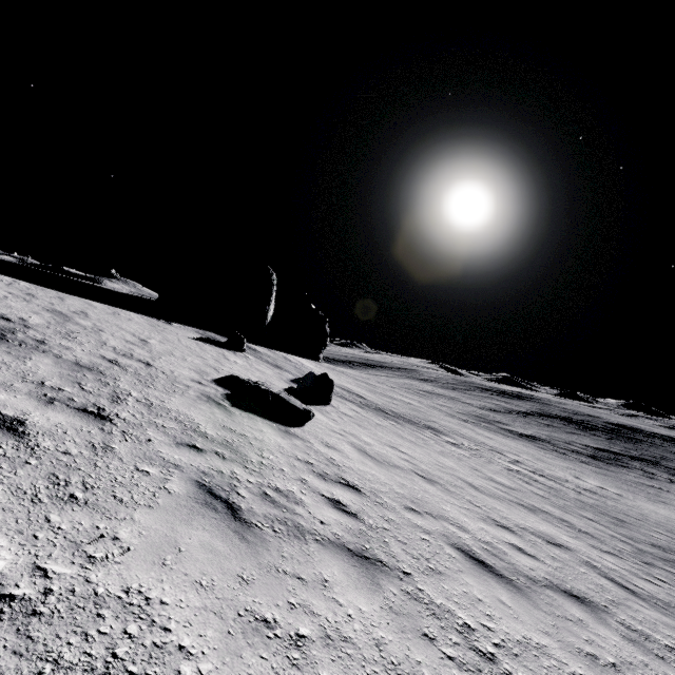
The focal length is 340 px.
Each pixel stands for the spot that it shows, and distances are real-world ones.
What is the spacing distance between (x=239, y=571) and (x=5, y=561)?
1610mm

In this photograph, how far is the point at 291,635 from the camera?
8.26 ft

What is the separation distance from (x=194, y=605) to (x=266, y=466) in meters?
2.96

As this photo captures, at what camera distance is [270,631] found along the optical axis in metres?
2.48

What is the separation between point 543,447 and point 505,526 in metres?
24.6

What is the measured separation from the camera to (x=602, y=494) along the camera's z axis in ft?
59.7

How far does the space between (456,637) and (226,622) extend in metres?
2.34

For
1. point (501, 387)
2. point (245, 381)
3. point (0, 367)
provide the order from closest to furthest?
1. point (0, 367)
2. point (245, 381)
3. point (501, 387)

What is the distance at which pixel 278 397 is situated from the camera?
9.34 m

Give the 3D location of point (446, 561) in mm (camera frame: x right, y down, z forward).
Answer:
(1569, 3222, 4852)

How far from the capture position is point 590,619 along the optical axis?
4906 mm

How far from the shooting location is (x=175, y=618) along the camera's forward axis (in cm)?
227

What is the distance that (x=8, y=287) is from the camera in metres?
10.7

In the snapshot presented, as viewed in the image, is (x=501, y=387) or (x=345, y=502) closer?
(x=345, y=502)

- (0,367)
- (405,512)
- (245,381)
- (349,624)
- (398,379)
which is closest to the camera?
(349,624)

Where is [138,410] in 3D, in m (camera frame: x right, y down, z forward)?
(-3.18, 1.17, 5.40)

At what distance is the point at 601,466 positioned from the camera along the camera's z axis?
86.2 feet

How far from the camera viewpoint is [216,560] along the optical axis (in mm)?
2943

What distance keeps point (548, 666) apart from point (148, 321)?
57.2 ft

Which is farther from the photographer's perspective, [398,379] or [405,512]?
[398,379]

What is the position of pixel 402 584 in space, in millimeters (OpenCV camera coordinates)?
(730, 2785, 3801)

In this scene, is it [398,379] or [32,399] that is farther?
[398,379]

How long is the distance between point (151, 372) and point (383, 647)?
281 inches
